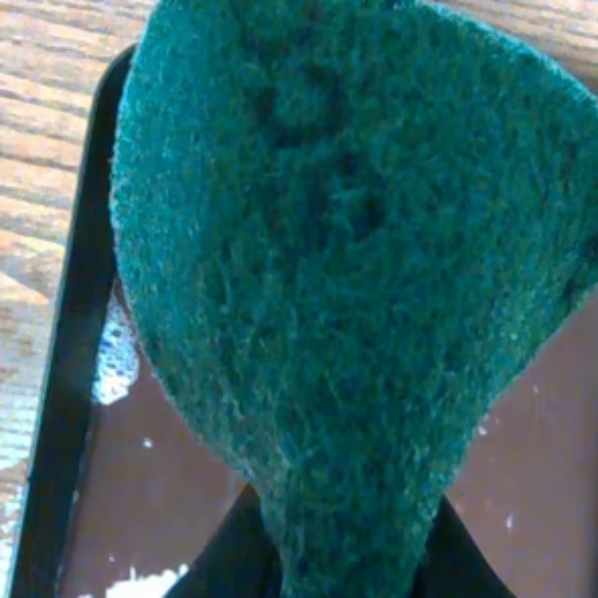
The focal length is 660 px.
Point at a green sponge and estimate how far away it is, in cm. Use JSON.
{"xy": [388, 191], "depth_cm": 6.6}
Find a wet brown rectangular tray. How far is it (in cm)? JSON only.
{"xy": [582, 436], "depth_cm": 22.1}
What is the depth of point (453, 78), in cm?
6.7
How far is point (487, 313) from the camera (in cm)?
6.9
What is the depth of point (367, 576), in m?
0.062
